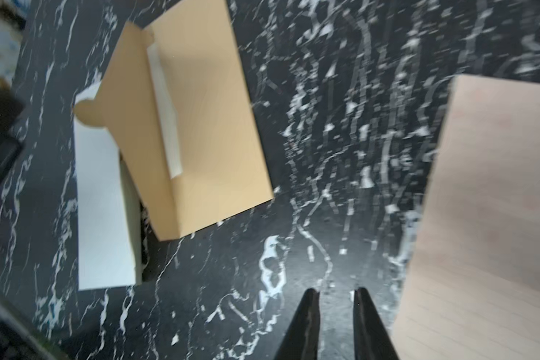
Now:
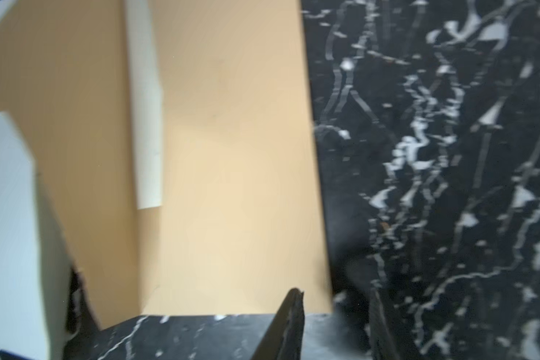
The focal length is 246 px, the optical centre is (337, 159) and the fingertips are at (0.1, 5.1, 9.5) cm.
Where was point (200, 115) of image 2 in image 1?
[195, 119]
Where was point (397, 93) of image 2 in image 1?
[287, 74]
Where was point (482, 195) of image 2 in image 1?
[333, 112]
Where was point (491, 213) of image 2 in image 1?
[338, 120]
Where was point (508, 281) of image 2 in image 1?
[351, 151]
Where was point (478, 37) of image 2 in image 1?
[319, 34]
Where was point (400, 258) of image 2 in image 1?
[301, 158]
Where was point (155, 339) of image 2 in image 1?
[189, 249]
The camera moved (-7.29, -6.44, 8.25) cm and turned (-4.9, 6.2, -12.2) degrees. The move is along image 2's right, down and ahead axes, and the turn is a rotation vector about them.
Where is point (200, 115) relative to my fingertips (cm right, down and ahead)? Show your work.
Same point in image 1: (195, 119)
Lens distortion: small
Without the rotation = (195, 119) rotated by (4.9, -6.2, 12.2) degrees = (169, 58)
Shift in y = 58 − 115 = -57 px
Pixels from centre = 58 − 159 = -101 px
Depth = (focal length × move down − pixels from centre × move ahead) ÷ shift = (246 × (-6.44) − (-101) × 8.25) ÷ (-57) = (-1584.24 − (-833.25)) ÷ (-57) = -750.99 ÷ (-57) = 13.2 cm
Right of the camera = (x − centre x) × depth ÷ focal length = (200 − 337) × 13.2 ÷ 246 = -7.4 cm
Down from the camera = (y − centre y) × depth ÷ focal length = (115 − 159) × 13.2 ÷ 246 = -2.4 cm
From the fingertips = (right, down, depth) − fingertips = (-7.4, -2.4, 13.2) − (0.1, 5.1, 9.5) = (-7.5, -7.5, 3.7) cm
Is that point where the fingertips would close? no
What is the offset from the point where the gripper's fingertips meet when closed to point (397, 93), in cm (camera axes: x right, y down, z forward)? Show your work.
Same point in image 1: (287, 74)
Lens distortion: small
Without the rotation = (287, 74) rotated by (4.9, -6.2, 12.2) degrees = (279, 35)
Shift in x = 279 − 397 = -118 px
Pixels from centre = 279 − 337 = -58 px
Depth = (focal length × move right − pixels from centre × move ahead) ÷ shift = (246 × (-7.29) − (-58) × 8.25) ÷ (-118) = (-1793.34 − (-478.5)) ÷ (-118) = -1314.84 ÷ (-118) = 11.1 cm
Right of the camera ≈ 2.7 cm
Down from the camera ≈ -2.8 cm
From the fingertips = (right, down, depth) − fingertips = (2.7, -2.8, 11.1) − (0.1, 5.1, 9.5) = (2.6, -7.9, 1.6) cm
Is that point where the fingertips would close? no
